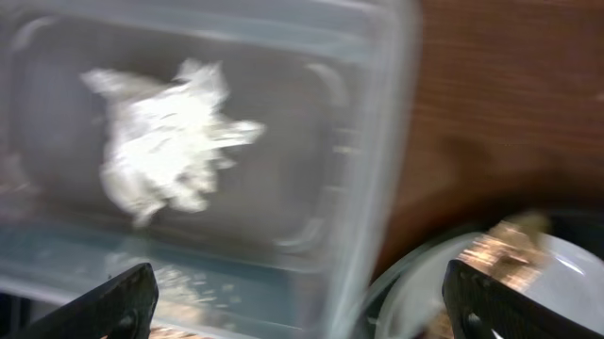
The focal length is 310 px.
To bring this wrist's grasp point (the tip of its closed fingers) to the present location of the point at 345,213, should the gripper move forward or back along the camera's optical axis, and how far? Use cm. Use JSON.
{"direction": "forward", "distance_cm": 15.6}

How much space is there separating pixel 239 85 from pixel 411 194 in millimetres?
165

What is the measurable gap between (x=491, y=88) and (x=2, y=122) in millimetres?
409

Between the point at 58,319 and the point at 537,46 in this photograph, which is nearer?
the point at 58,319

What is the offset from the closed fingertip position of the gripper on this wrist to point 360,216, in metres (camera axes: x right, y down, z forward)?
(0.048, 0.004, 0.157)

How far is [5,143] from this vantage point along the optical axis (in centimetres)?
26.9

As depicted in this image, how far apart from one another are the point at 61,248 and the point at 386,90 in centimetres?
32.0

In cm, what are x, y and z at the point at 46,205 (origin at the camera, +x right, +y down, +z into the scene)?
(-23.4, 3.2, 27.6)

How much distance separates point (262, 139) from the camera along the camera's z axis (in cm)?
25.2

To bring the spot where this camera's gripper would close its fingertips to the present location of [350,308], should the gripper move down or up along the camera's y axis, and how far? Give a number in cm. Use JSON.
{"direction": "down", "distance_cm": 8.1}

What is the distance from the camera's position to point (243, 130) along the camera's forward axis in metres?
0.25

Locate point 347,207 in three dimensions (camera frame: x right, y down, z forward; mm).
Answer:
(36, 30, 251)

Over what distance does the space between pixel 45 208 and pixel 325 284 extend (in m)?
0.26

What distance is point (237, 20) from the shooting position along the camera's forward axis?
23.6 centimetres

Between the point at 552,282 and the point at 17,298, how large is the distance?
47.2 cm

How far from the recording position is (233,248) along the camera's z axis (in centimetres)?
26.4

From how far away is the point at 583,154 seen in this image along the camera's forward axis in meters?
0.23

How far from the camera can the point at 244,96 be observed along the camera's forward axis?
24.9 cm

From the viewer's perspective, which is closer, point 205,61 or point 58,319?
point 58,319

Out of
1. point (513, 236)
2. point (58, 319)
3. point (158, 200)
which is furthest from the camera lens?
point (158, 200)

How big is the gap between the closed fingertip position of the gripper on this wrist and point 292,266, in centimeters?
17.3

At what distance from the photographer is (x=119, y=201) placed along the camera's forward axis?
253mm

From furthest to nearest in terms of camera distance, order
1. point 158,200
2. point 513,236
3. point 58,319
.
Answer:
point 158,200 > point 513,236 > point 58,319

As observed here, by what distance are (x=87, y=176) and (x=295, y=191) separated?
18.7cm

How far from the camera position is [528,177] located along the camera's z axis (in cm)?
23.8

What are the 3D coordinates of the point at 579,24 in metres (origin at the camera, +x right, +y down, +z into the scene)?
(0.203, -0.108, 0.223)

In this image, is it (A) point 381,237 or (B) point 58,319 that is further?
(A) point 381,237
